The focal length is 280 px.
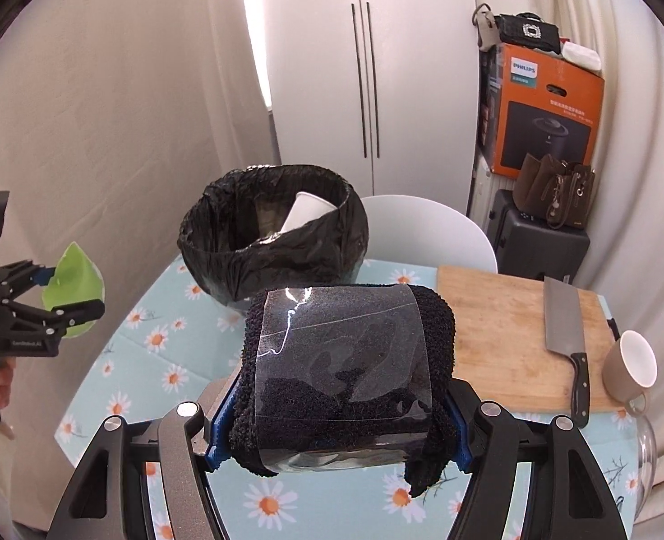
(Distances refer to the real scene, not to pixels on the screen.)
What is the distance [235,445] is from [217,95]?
1181 millimetres

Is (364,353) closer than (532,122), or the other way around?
(364,353)

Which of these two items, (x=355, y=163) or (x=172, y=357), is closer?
(x=172, y=357)

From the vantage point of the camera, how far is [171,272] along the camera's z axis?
575mm

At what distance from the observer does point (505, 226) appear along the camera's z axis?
845 mm

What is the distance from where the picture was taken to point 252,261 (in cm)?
26.8

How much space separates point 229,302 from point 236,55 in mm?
1171

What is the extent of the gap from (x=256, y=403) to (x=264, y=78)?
1.510 m

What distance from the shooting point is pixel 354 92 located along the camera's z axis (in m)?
1.091

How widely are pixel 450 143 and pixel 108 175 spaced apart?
1.330 metres

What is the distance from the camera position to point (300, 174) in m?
0.442

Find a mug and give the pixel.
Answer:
(629, 367)

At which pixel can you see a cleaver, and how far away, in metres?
[565,341], 0.304 metres

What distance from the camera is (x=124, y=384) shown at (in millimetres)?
354

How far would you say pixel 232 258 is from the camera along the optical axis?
0.276 m

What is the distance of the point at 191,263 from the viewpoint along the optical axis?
32.3 centimetres

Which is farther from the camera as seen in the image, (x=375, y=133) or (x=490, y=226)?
(x=375, y=133)

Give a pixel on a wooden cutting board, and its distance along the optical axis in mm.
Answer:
[507,336], 341 mm

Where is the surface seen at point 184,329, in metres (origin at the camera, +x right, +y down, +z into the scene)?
(-0.265, 0.104, 0.442)

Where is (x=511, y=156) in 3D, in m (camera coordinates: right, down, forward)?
(0.668, -0.434, 0.822)
